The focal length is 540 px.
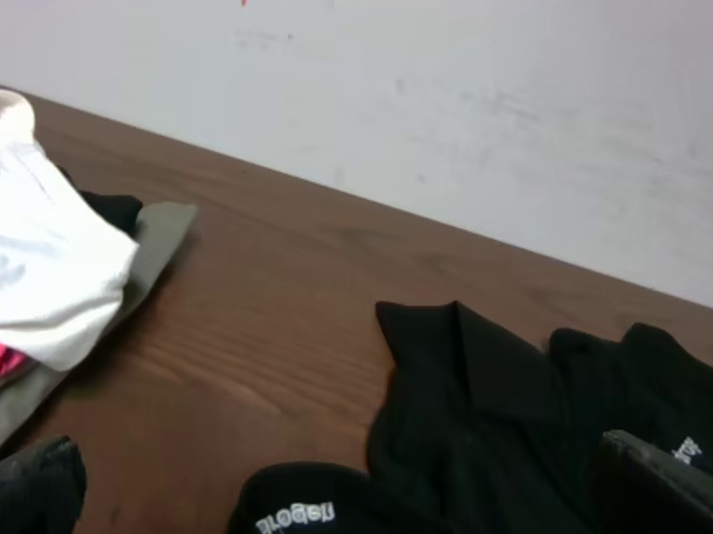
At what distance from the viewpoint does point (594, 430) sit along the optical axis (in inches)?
14.89

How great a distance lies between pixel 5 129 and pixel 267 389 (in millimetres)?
222

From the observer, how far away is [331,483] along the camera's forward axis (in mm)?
245

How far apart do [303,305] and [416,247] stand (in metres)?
0.179

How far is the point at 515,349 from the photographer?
0.409 meters

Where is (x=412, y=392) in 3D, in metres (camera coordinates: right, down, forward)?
(0.037, 0.084, 0.359)

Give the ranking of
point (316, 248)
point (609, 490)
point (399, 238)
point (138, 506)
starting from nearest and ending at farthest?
point (609, 490)
point (138, 506)
point (316, 248)
point (399, 238)

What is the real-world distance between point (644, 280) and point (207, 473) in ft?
1.816

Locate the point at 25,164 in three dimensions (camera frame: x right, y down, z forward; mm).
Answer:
(-182, -56, 288)

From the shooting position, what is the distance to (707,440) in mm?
399

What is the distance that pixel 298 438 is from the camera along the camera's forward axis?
0.307 m

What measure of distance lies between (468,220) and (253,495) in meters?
0.451

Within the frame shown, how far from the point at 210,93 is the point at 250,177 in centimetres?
10.3

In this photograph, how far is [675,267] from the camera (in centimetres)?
61.9

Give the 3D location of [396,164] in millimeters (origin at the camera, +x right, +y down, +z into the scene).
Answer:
(43, -113, 598)

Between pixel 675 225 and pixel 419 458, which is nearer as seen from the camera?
pixel 419 458

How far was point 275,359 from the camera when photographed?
0.357 meters

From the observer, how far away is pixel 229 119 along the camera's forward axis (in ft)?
1.960

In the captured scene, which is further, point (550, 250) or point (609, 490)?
point (550, 250)

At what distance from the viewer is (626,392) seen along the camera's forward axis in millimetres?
415

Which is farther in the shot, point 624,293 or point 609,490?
point 624,293

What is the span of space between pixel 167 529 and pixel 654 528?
22.3 centimetres

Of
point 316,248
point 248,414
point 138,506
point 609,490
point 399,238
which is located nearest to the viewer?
point 609,490
